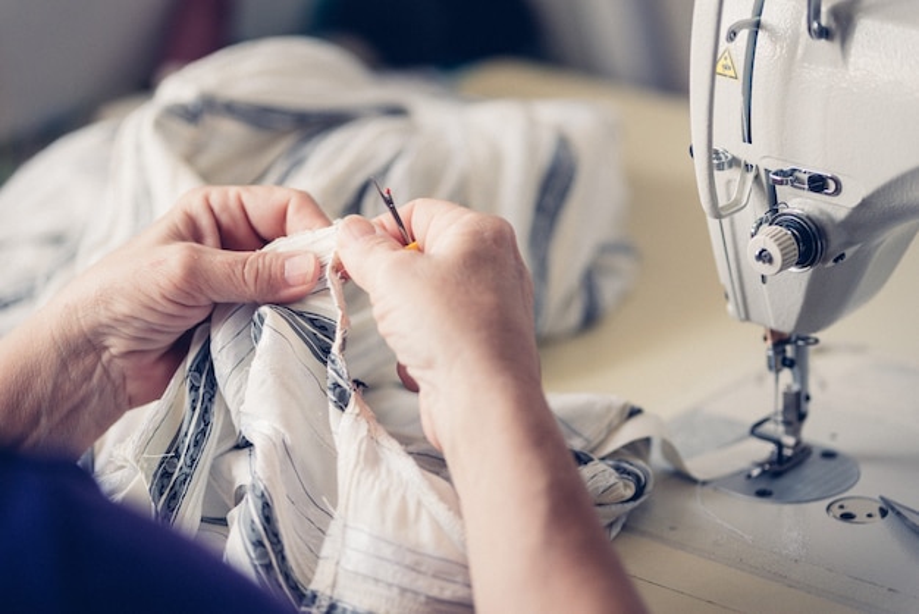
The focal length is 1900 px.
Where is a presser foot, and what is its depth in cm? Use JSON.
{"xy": [781, 450], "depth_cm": 91.4}
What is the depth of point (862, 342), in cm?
103.9
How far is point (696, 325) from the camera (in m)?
1.128
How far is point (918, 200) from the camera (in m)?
0.810
